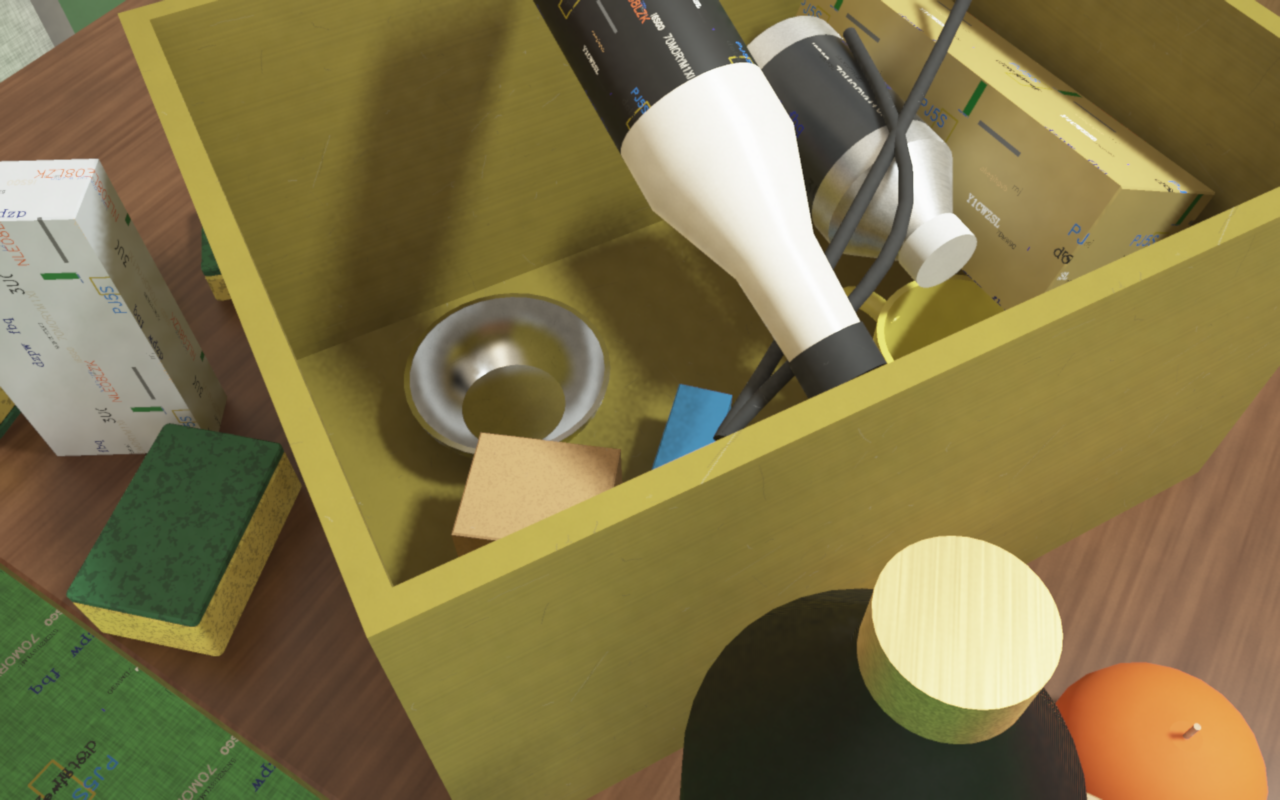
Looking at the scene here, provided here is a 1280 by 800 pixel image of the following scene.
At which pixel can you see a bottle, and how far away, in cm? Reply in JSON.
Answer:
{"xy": [853, 145], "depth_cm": 44.9}

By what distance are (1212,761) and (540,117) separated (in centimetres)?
41.5

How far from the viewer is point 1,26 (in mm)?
1618

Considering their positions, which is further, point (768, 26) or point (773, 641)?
point (768, 26)

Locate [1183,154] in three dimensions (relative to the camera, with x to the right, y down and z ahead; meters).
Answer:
(0.239, -0.108, 0.471)

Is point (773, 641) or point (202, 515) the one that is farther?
point (202, 515)

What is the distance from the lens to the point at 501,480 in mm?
474

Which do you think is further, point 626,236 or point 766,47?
point 626,236

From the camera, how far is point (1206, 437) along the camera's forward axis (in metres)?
0.511

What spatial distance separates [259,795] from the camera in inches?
53.90

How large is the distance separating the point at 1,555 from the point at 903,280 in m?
0.504

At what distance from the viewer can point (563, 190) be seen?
601mm

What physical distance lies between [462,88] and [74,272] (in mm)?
193

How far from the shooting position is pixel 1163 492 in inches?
21.49

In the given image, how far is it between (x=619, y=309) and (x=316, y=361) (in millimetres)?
173

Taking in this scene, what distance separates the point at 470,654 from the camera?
303mm

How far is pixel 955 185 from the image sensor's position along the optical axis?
480 millimetres

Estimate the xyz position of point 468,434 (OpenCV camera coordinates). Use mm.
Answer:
(-90, 18, 561)
